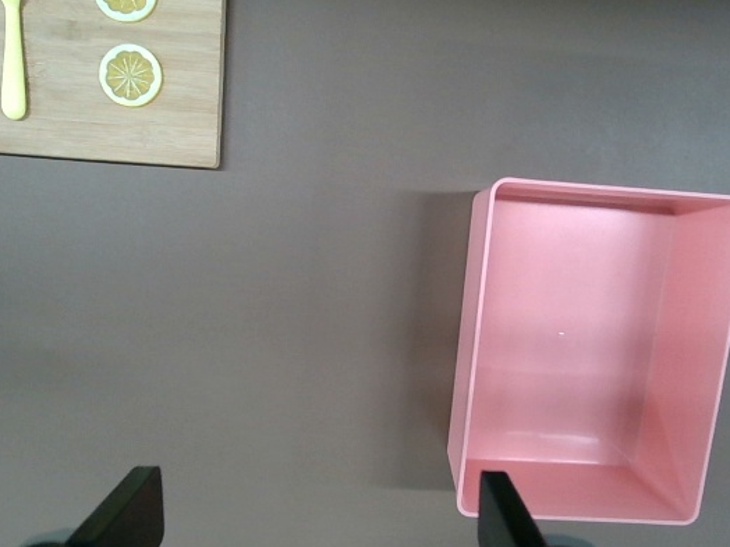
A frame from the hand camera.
Checking: how far is the surface at column 477, row 194 from my camera right now? Roughly is fine.
Answer: That's 566 mm.
camera to the surface at column 630, row 324 distance pls
Roughly is fine.
Answer: Maybe 598 mm.
The bin @ column 467, row 352 vs the surface at column 145, row 515: how much deeper into the scene is the first? Roughly is fine.
Answer: The bin @ column 467, row 352 is 388 mm farther back.
Distance of the surface at column 114, row 295 from camera < 1000 mm? Reply YES or NO.
Answer: YES
Find the distance between the surface at column 666, row 29 and the camera. Roughly is fine.
Answer: I'd estimate 560 mm.
